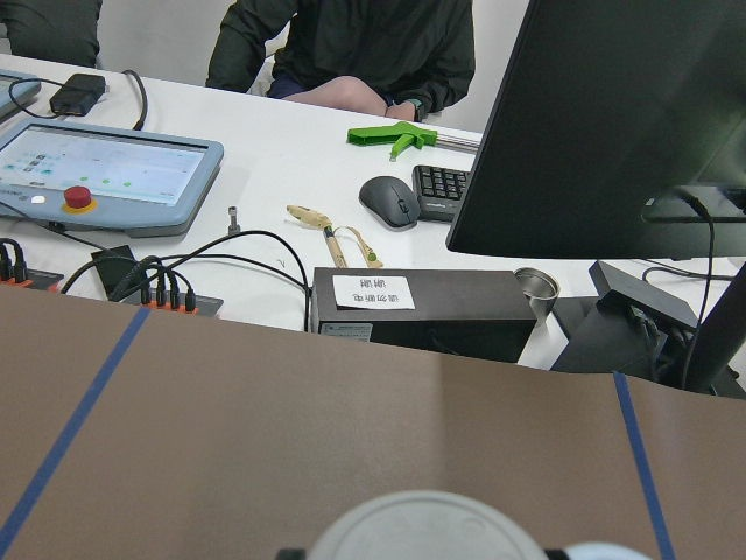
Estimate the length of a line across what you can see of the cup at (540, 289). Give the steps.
Actual size ≈ 5.7 cm
Edges: (531, 268), (550, 312)
Size in the image = sqrt((550 - 531)^2 + (312 - 268)^2) = 48 px
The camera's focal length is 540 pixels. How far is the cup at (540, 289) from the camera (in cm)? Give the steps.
Depth = focal length * actual size / size in the image = 540 * 5.7 / 48 = 64.1 cm
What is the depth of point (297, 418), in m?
0.385
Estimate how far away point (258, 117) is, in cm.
96.3
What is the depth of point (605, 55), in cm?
38.5
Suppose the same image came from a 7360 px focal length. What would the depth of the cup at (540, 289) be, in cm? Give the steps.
Depth = focal length * actual size / size in the image = 7360 * 5.7 / 48 = 874.0 cm
